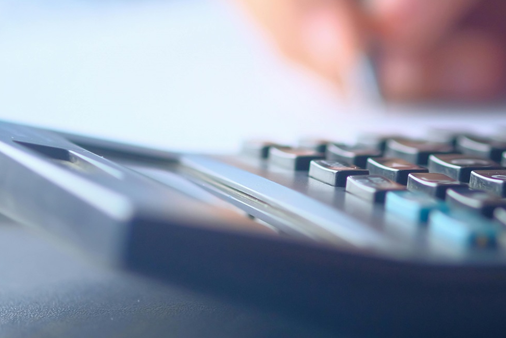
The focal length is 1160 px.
> Out of the calculator's silver metal edge and the spot at pixel column 99, row 202, which one is the farther away?
calculator's silver metal edge
> Find the distance between the calculator's side panel located at column 22, row 186 and the calculator's silver metal edge located at column 289, row 201. Measure in centimeters. Leave out the unit.
4.6
> In this picture, how far from the camera is the calculator's side panel located at column 22, row 186? Measure in centimeters. Leave out the unit.
18.4
> Work out how far the spot at pixel column 283, row 255 is from the spot at pixel column 99, row 202. Measure in centimeters. Leave out the unit.
2.7
> Estimate the distance from the camera to the spot at pixel column 283, row 255. Measure in centimeters. Leave out the unit.
16.5
> what is distance of the spot at pixel column 144, row 225 to the camera
Measure in centimeters. Leave out the unit.
16.1
> Straight-line distance, the spot at pixel column 144, row 225 to the spot at pixel column 69, row 212? Measure in centimeters. Leave out the unit.
1.6
> Tell me how far into the scene the spot at pixel column 69, row 212 sits, measured from the camera. Measure in centimeters. Leave out the unit.
17.0
